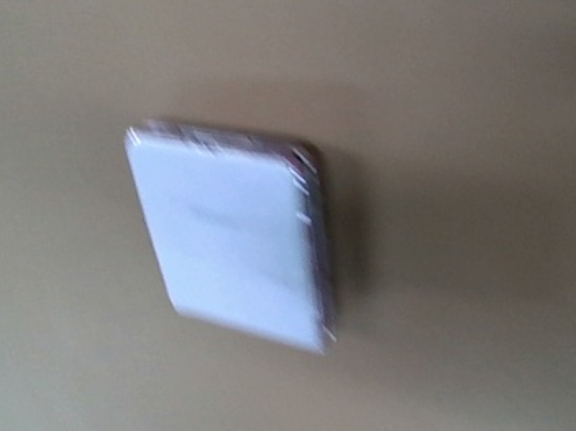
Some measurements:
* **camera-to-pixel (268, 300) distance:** 25.5 centimeters
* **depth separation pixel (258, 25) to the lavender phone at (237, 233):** 3.6 centimeters
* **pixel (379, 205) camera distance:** 22.2 centimeters
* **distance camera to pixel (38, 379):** 41.9 centimeters
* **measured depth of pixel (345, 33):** 19.3 centimeters
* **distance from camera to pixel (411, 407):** 27.1 centimeters
